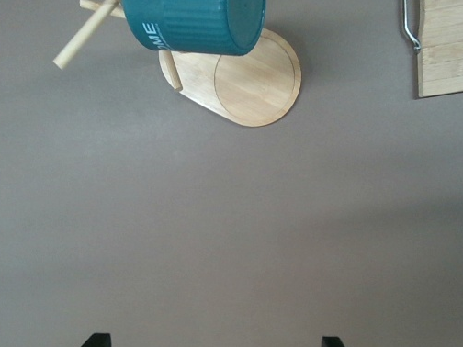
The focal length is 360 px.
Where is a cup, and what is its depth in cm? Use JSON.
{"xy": [195, 25], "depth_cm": 28.0}
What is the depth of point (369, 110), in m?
0.530
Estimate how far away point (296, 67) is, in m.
0.522
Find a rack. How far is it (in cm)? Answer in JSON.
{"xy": [254, 83], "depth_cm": 52.5}
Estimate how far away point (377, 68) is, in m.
0.515
